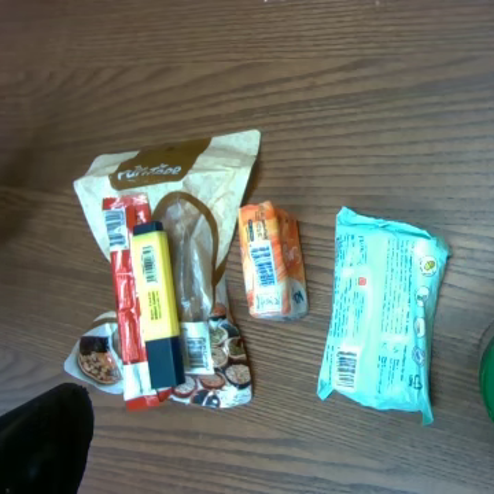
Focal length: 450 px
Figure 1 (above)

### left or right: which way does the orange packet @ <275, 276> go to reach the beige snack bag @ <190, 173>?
left

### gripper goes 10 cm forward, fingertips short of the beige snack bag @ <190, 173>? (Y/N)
Y

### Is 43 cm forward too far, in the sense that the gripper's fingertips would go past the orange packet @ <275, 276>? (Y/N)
Y

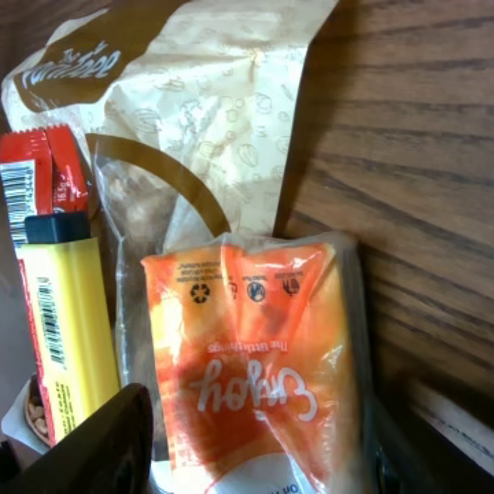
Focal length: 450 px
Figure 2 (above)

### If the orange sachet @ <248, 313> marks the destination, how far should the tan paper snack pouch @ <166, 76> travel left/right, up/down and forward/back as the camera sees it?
1.9 cm right, 5.5 cm down and 0.4 cm back

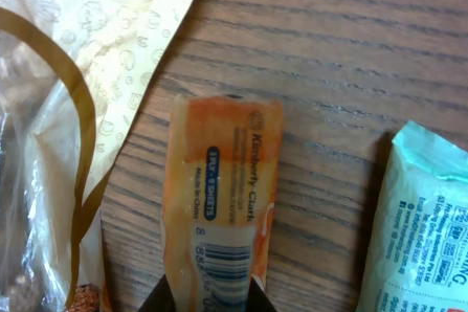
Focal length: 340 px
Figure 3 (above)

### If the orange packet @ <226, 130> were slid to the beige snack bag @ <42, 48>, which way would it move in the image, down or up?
up

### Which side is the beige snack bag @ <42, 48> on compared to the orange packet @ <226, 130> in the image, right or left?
left

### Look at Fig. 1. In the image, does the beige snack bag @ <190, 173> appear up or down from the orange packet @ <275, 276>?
up

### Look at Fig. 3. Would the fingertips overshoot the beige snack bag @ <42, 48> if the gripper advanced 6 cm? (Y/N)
Y

